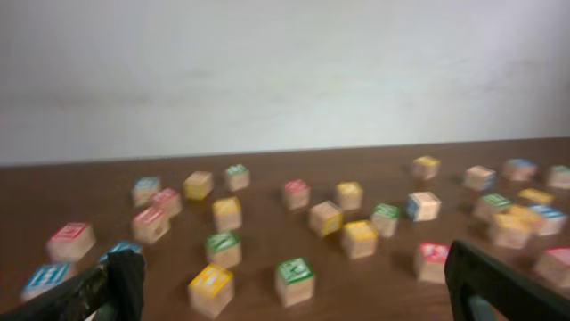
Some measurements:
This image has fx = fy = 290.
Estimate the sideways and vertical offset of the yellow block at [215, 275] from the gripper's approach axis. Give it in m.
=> To center the yellow block at [215, 275] on the tool axis, the gripper moves 0.070 m to the left and 0.161 m down.
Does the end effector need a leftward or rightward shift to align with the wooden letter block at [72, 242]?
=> It's left for the wooden letter block at [72, 242].
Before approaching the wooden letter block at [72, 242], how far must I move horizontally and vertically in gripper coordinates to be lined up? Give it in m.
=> It's 0.250 m to the left and 0.162 m down.
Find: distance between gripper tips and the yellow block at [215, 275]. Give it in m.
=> Around 0.225 m to the yellow block at [215, 275].
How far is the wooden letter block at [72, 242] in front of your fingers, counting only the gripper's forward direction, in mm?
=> I'd say 190 mm.
